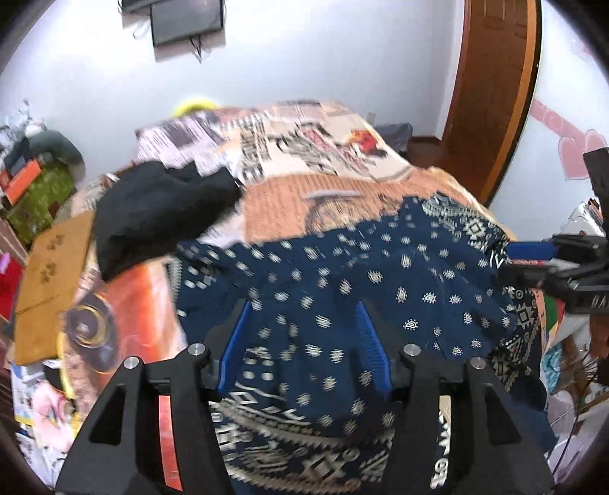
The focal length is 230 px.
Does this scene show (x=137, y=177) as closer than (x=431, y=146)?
Yes

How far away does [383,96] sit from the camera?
145.3 cm

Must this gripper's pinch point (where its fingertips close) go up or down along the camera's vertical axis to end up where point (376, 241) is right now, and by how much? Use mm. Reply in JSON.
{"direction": "up", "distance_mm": 39}

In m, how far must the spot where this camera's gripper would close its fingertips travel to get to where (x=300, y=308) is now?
0.09

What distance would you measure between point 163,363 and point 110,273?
339mm

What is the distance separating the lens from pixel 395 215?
1.053 feet

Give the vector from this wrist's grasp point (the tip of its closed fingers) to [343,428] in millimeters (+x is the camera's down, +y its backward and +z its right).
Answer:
(113, -13, 31)

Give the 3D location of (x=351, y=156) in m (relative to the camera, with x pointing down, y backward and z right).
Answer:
(-0.222, -0.549, 0.114)

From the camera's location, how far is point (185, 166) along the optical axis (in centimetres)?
44.7

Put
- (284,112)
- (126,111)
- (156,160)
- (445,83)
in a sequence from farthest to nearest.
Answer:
(445,83) > (126,111) > (284,112) > (156,160)

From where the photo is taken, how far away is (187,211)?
30.0 centimetres

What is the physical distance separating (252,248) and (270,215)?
0.285 feet

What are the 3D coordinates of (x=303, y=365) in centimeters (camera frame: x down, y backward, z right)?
(10.4, -18.5, -0.2)

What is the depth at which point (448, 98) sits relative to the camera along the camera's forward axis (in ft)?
5.01

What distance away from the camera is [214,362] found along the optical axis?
6.9cm

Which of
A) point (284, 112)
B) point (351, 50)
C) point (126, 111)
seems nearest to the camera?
point (284, 112)

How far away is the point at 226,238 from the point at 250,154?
0.30 meters

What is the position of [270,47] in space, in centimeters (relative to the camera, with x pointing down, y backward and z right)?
(-114.7, -98.1, -20.3)

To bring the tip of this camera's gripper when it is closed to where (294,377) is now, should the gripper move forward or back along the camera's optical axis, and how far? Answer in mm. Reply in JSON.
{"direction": "forward", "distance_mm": 54}

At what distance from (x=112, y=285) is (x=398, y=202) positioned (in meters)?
0.52

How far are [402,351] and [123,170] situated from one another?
1.06 m

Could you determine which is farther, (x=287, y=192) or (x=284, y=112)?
(x=284, y=112)

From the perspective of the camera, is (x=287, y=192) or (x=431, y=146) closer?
(x=287, y=192)

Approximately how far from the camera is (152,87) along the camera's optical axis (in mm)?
879

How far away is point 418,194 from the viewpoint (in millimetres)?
418

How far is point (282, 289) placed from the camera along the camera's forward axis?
0.24m

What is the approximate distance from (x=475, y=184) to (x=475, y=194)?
0.627 ft
